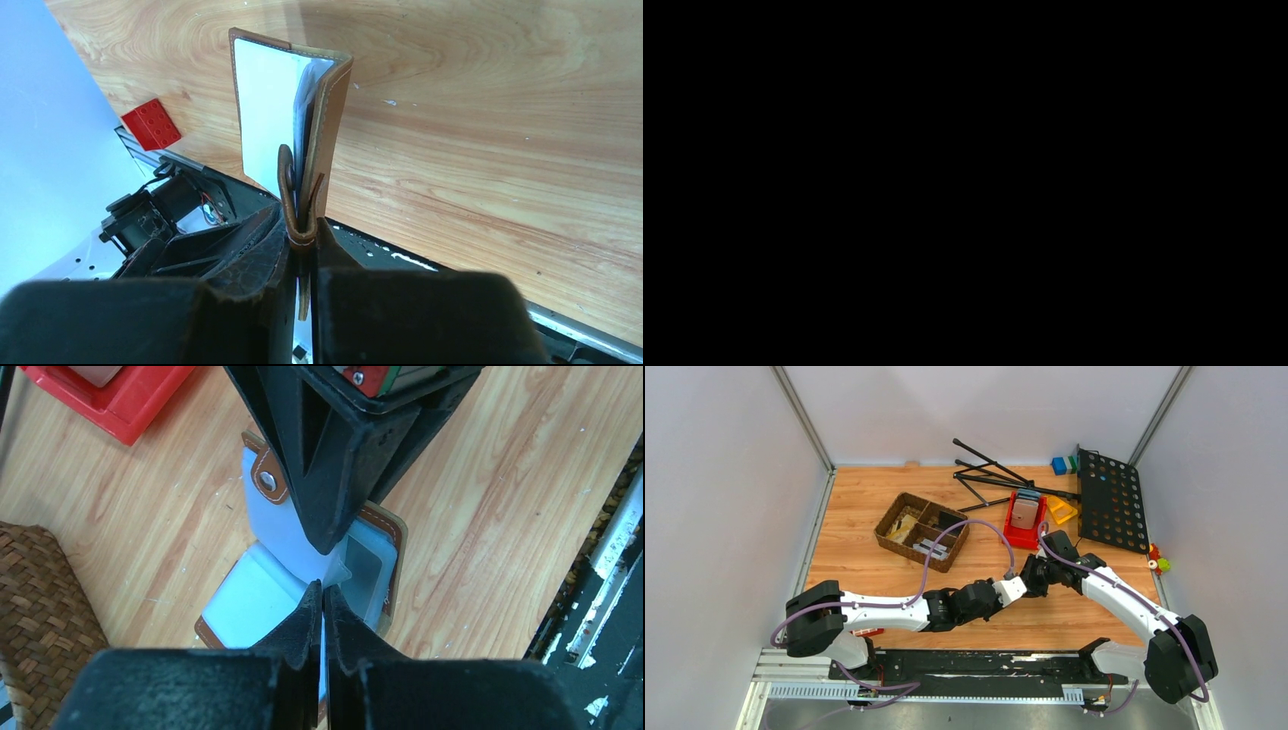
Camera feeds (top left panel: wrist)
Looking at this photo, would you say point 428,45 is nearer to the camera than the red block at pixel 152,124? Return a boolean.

true

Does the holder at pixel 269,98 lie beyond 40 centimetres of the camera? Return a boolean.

false

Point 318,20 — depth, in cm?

approx. 20.0 centimetres

